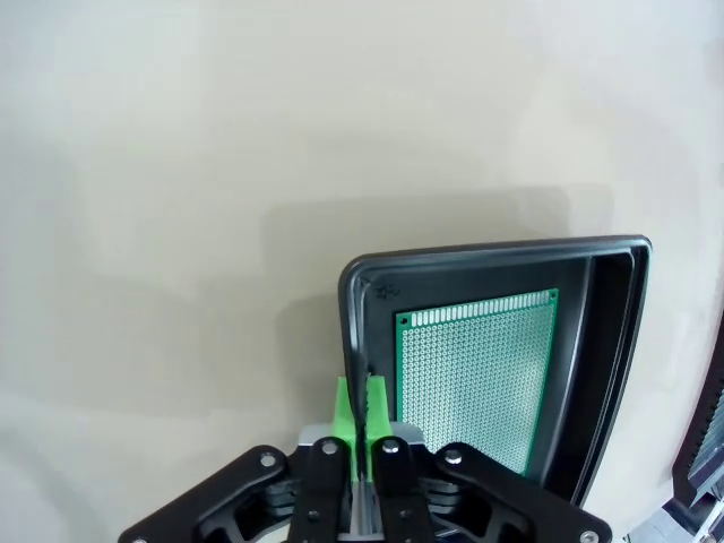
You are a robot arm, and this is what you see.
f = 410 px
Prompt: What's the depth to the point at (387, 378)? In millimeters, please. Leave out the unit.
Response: 154

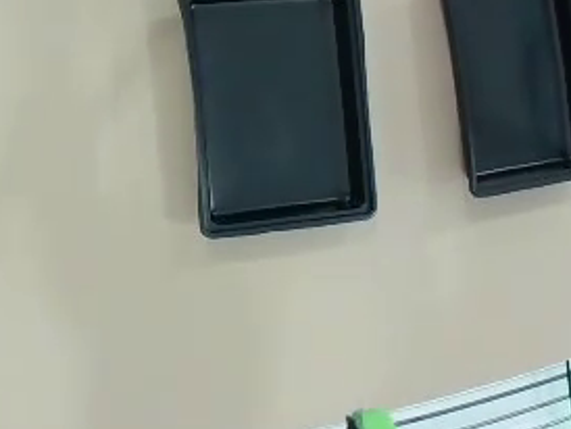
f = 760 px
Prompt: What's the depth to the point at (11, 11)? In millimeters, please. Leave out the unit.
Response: 521

